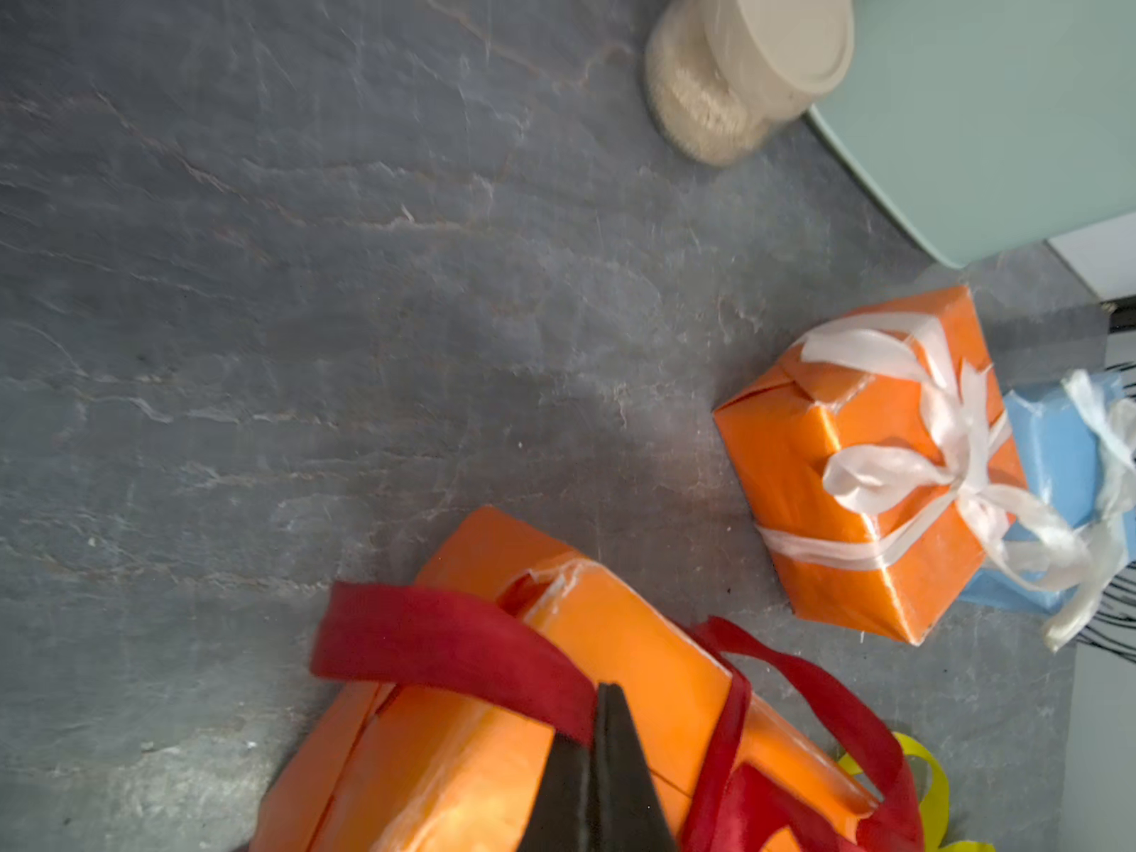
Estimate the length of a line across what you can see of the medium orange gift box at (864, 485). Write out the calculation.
True span ≈ 14.1 cm
Opposite edges: (762, 530), (1005, 425)
Apparent span = sqrt((1005 - 762)^2 + (530 - 425)^2) = 265 px
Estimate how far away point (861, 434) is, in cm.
22.0
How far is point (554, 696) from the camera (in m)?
0.090
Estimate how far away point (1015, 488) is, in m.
0.251
